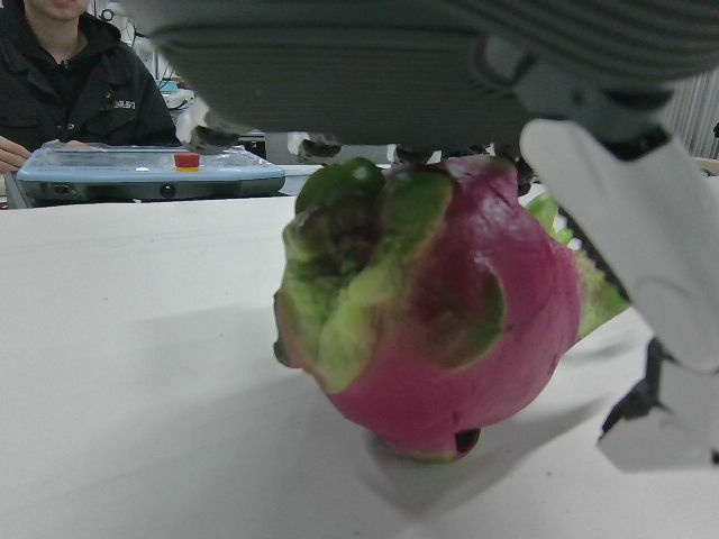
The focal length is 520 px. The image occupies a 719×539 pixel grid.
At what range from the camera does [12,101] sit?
1119 mm

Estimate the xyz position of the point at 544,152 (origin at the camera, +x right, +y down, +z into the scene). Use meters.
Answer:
(0.029, -0.018, 0.082)

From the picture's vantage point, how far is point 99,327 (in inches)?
10.85

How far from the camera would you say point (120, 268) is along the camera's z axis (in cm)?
35.6

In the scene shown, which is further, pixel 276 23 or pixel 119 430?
pixel 119 430

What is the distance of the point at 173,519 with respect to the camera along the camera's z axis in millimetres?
162

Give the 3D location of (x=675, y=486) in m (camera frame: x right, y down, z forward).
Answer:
(0.119, 0.083, 0.195)

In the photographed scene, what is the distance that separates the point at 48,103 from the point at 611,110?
1.361m

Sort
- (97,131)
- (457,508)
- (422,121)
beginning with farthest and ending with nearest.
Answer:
(97,131) → (457,508) → (422,121)

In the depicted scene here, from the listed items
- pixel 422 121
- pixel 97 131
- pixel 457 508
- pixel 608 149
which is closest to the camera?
pixel 608 149

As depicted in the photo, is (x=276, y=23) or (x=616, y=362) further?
(x=616, y=362)

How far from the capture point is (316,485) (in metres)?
0.181

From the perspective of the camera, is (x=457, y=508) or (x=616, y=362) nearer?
(x=457, y=508)

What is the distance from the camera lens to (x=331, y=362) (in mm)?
148

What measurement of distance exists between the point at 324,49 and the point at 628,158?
0.048m

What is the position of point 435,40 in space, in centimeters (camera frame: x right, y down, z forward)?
(1.1, -3.4, 7.7)

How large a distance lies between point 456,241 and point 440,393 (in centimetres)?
4.2

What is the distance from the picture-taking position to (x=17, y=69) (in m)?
1.122

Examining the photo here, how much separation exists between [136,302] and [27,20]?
1.165 metres

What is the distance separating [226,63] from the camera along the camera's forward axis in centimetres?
8.5

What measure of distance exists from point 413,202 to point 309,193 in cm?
3.6

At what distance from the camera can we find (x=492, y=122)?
0.098 metres

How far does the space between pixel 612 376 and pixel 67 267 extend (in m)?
0.343
